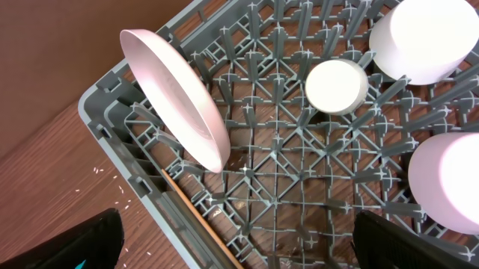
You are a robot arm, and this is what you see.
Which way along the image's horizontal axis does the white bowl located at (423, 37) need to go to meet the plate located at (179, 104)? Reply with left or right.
left
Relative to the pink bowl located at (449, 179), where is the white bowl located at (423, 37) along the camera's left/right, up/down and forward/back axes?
0.1 cm to the left / 16.3 cm up / 3.4 cm forward
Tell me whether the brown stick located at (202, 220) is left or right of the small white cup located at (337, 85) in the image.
left
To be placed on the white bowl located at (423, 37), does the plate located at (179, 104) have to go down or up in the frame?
up
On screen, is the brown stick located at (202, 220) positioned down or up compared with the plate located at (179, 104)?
down
